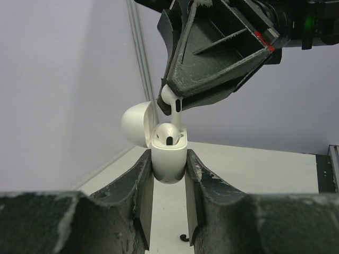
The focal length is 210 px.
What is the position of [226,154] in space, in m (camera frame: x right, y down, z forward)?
(0.213, 0.102, 0.770)

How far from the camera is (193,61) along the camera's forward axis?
5.17 inches

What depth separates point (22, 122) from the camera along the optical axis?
0.57 meters

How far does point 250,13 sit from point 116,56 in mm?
761

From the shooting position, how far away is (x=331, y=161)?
0.64m

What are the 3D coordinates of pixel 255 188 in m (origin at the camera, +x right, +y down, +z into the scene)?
(0.241, 0.173, 0.579)

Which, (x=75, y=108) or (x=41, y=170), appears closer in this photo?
(x=41, y=170)

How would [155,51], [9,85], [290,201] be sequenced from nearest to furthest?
1. [290,201]
2. [9,85]
3. [155,51]

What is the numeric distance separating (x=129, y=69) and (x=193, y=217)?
2.901ft

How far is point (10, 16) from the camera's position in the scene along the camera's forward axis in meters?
0.52

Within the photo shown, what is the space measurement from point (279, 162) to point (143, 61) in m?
0.70

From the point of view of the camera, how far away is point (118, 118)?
873 millimetres

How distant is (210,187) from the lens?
0.08 m

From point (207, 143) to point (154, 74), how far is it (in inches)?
15.77

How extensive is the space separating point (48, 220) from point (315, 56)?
31.62 inches

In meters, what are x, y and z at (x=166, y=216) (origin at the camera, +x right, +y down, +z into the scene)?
(-0.009, 0.234, 0.536)

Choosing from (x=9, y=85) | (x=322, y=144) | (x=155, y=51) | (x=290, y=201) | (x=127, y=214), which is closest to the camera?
(x=290, y=201)

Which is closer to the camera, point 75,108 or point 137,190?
point 137,190

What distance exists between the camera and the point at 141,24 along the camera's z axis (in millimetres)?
903

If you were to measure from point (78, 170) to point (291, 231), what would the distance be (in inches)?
30.95

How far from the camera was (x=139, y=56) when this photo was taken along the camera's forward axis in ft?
3.11

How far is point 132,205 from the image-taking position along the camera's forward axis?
0.07 metres

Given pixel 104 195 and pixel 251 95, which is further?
pixel 251 95
